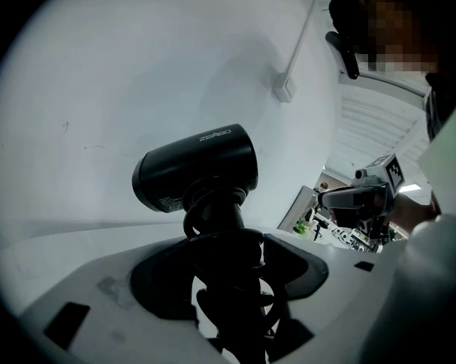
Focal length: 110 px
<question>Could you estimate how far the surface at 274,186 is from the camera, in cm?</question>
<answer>It's 63.0 cm away.</answer>
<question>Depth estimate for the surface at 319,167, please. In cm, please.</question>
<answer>Close to 125.0 cm.</answer>
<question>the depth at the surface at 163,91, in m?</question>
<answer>0.183 m from the camera.</answer>
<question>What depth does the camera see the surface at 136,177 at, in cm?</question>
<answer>Roughly 10.4 cm.</answer>
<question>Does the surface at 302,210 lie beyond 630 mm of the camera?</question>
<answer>Yep.</answer>
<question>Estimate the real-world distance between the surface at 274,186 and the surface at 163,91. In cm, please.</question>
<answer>My estimate is 64.4 cm.</answer>
